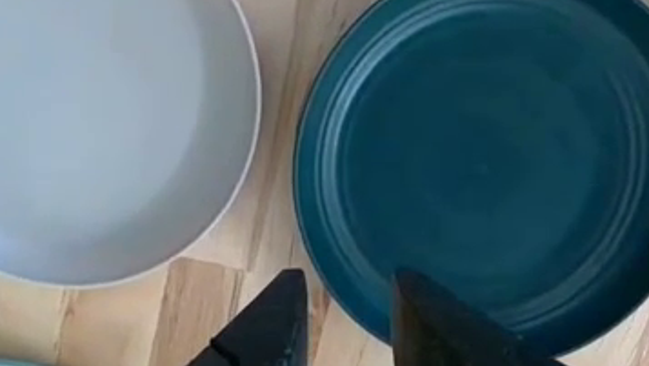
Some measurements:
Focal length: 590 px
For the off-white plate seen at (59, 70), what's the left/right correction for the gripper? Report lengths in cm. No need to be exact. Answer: Left by 13 centimetres.
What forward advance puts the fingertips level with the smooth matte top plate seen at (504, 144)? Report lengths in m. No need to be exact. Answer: 0.19 metres.
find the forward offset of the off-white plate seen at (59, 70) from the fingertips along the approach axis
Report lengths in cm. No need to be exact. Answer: 20 centimetres.
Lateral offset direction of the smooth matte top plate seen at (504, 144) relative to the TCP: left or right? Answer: Right.
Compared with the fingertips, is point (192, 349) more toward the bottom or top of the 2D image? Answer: Bottom.
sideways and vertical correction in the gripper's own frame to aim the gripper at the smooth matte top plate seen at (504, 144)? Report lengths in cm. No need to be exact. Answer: Right by 10 centimetres / down by 3 centimetres.
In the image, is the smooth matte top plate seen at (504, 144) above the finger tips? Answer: Yes.
